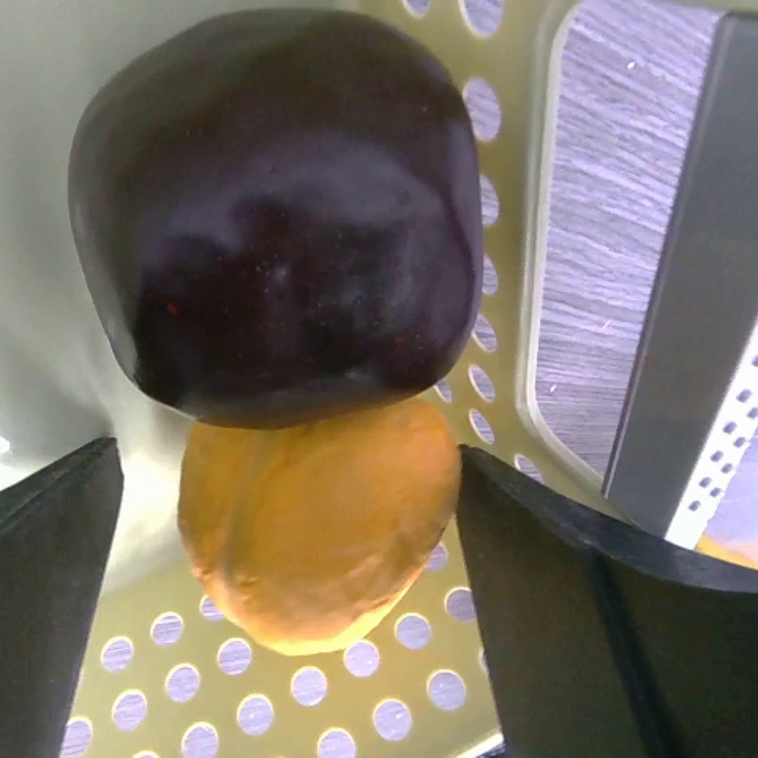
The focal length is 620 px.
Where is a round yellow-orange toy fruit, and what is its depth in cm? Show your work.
Location: (313, 521)
Opposite edges: (185, 546), (450, 515)
Apparent size = sqrt((450 - 185)^2 + (546 - 515)^2) = 267 px
Physical size: about 5.1 cm
Depth = focal length * physical size / apparent size = 620 * 5.1 / 267 = 11.8 cm
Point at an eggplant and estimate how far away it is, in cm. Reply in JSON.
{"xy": [278, 225], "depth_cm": 7.4}
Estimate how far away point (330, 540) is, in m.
0.109
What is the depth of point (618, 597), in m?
0.073
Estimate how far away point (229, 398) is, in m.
0.085
